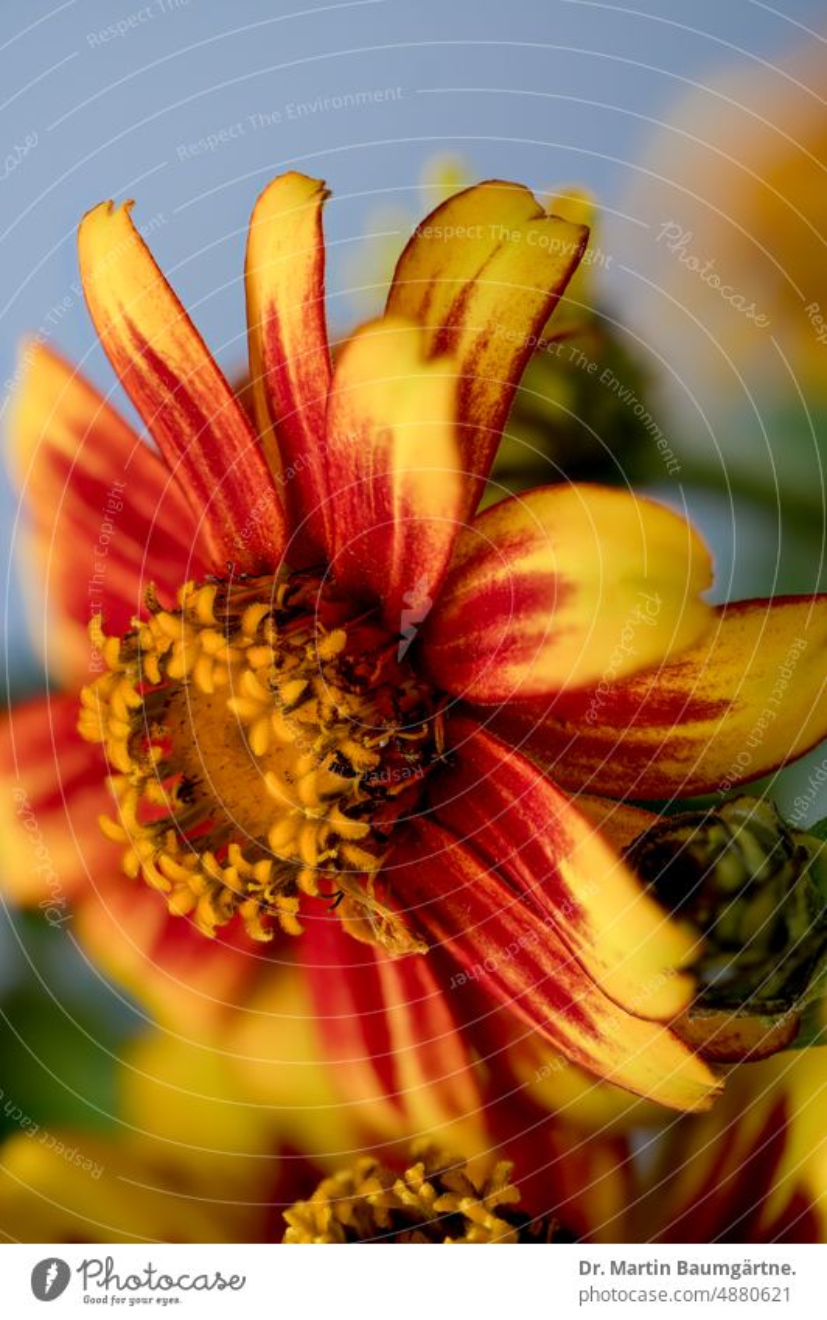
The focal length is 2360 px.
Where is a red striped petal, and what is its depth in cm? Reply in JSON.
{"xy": [293, 349], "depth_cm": 9.8}
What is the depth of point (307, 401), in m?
0.098
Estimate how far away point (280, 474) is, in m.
0.098
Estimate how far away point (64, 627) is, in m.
0.104
